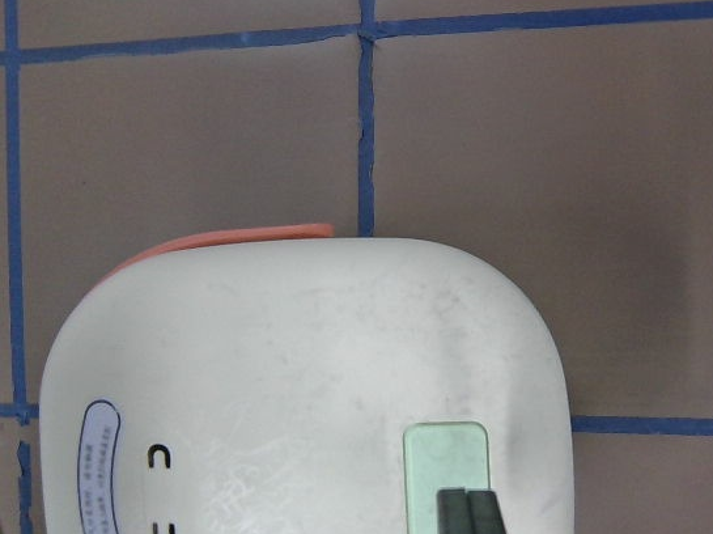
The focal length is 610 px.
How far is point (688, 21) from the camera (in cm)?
34.9
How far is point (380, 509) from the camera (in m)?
0.189
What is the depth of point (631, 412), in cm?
36.1
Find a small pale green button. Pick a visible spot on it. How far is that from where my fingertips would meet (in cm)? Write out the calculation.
Where the fingertips would meet: at (466, 526), depth ~ 16.0 cm
Small pale green button: at (446, 454), depth ~ 18.6 cm
Ahead = object depth - fingertip depth = 18.6 - 16.0 = 2.6 cm
Right of the fingertips ~ -0.4 cm
Down from the fingertips ~ -1.3 cm
Distance = sqrt(ahead**2 + right**2 + down**2) = sqrt(2.6**2 + (-0.4)**2 + (-1.3)**2) = 2.9 cm
